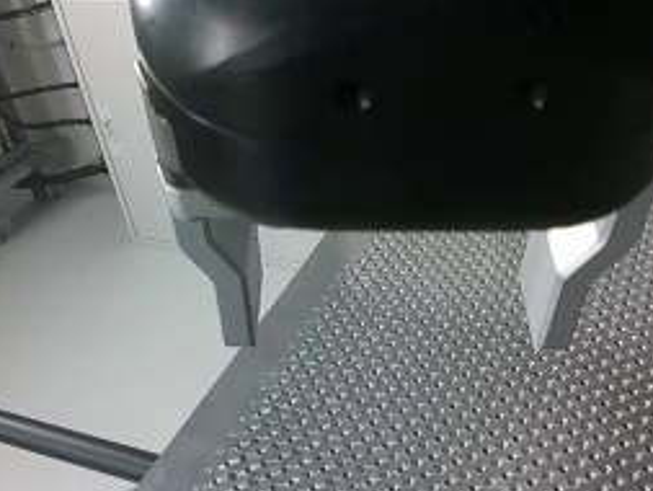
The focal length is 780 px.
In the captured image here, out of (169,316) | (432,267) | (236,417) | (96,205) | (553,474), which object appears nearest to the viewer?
(553,474)

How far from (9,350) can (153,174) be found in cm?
56.3

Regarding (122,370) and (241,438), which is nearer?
(241,438)

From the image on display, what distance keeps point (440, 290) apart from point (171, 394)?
41.84 inches

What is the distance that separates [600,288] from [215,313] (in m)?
1.283

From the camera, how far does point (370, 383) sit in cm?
71.0

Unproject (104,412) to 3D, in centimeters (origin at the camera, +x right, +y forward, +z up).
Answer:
(-48.5, 170.7, -36.4)

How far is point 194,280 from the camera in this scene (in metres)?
2.062

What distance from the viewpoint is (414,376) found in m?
0.711

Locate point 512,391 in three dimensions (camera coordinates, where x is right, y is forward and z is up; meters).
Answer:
(0.163, 0.681, -0.128)

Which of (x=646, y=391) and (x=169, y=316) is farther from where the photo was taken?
(x=169, y=316)

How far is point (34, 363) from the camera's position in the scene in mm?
1870

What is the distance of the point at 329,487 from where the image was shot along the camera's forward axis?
0.618 metres

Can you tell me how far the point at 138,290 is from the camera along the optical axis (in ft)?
6.740

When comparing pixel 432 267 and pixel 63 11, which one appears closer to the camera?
pixel 432 267

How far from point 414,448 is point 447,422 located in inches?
1.61

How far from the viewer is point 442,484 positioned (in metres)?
0.607

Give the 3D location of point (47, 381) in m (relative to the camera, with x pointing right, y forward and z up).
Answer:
(-0.644, 1.812, -0.314)

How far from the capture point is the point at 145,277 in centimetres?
210.2

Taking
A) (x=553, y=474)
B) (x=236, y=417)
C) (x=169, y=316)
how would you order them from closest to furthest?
(x=553, y=474) < (x=236, y=417) < (x=169, y=316)

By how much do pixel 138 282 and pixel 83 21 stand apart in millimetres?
658

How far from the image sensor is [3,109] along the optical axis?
2.334 meters

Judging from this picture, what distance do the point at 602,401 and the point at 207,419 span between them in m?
0.344
